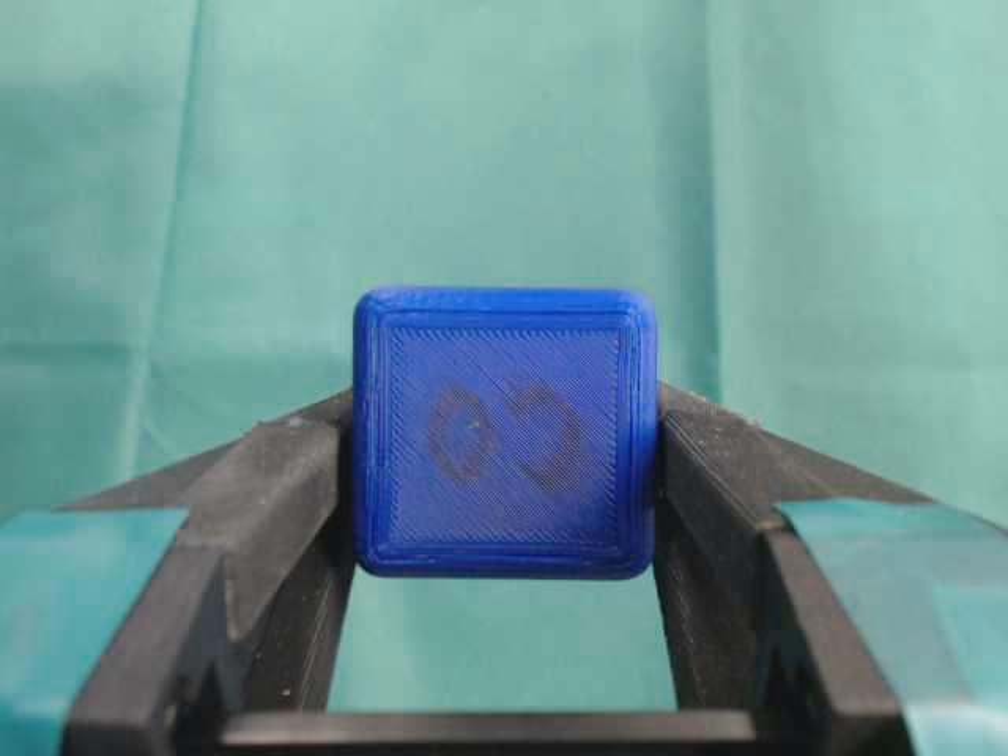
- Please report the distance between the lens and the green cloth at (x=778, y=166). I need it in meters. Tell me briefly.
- Maybe 0.450 m.
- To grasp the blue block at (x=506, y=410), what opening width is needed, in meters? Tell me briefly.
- Probably around 0.042 m.
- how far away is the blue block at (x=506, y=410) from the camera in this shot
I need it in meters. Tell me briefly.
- Somewhere near 0.139 m.
